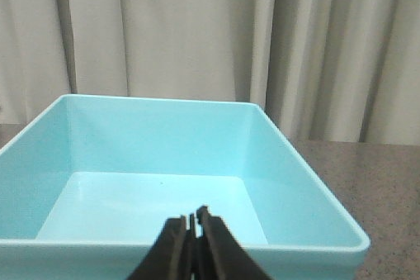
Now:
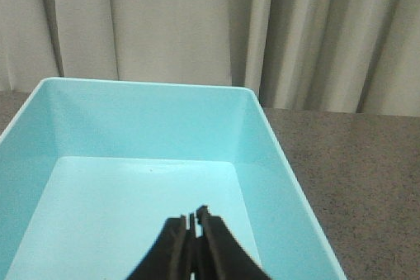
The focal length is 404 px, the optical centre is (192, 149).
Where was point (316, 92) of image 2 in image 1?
[318, 124]
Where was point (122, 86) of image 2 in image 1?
[135, 101]
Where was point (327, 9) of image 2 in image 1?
[323, 45]
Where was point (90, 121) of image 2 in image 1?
[104, 135]
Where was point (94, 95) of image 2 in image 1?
[108, 110]
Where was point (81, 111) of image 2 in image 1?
[95, 127]
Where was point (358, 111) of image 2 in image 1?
[361, 141]
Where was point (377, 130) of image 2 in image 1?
[380, 155]
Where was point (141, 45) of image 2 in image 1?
[151, 79]
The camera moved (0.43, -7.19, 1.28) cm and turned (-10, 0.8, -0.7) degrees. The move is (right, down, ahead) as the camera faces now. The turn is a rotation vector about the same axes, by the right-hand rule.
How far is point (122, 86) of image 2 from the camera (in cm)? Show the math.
In image 1: (135, 101)
Lens distortion: small
Corrected for the turn = (135, 101) rotated by (10, -0.8, 0.7) degrees = (128, 26)
Disparity in y = 26 − 86 = -60 px
Pixels from centre = 26 − 149 = -123 px
Depth = (focal length × move down − pixels from centre × move ahead) ÷ disparity = (404 × (-7.19) − (-123) × 1.28) ÷ (-60) = (-2904.76 − (-157.44)) ÷ (-60) = -2747.32 ÷ (-60) = 45.8 cm
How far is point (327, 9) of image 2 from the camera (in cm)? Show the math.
In image 1: (323, 45)
Lens distortion: small
Corrected for the turn = (323, 45) rotated by (10, -0.8, 0.7) degrees = (327, -32)
Disparity in y = -32 − 9 = -41 px
Pixels from centre = -32 − 149 = -181 px
Depth = (focal length × move down − pixels from centre × move ahead) ÷ disparity = (404 × (-7.19) − (-181) × 1.28) ÷ (-41) = (-2904.76 − (-231.68)) ÷ (-41) = -2673.08 ÷ (-41) = 65.2 cm
